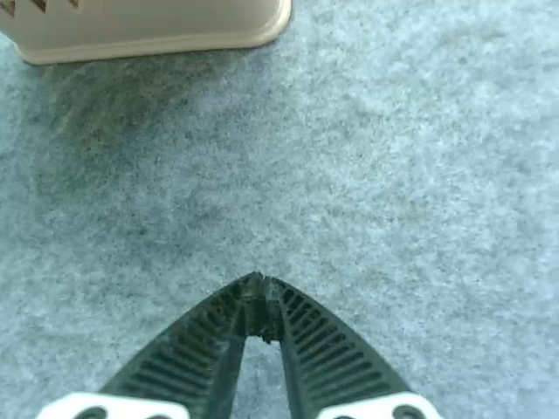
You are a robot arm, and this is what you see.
Prompt: what's the real distance the spot at pixel (335,346) to the spot at pixel (75,220)
Response: Estimated: 13 cm.

Prompt: Camera distance of the spot at pixel (369,195)?
Response: The depth is 15 cm.

Prompt: Has the spot at pixel (75,220) got more than 10 cm of space between it and the camera? Write 1 for yes and 0 for no.
Response: 1

